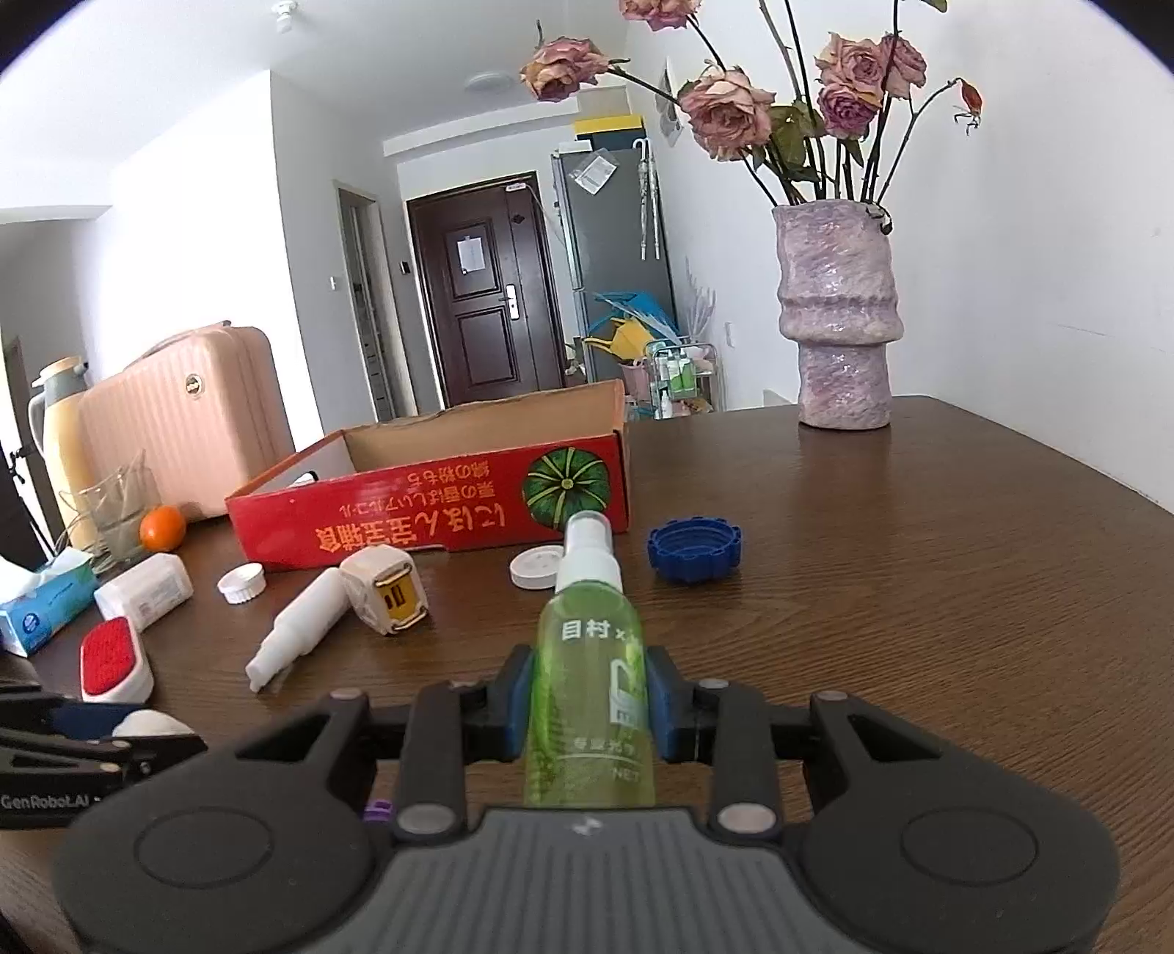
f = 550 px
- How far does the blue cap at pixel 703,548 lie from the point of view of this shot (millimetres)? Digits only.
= 297
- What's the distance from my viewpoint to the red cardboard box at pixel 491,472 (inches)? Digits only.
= 13.9
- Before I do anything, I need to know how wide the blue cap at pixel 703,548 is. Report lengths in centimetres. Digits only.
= 5.1
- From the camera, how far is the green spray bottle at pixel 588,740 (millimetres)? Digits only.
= 108
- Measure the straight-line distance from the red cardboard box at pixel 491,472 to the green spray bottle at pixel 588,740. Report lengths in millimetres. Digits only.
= 267
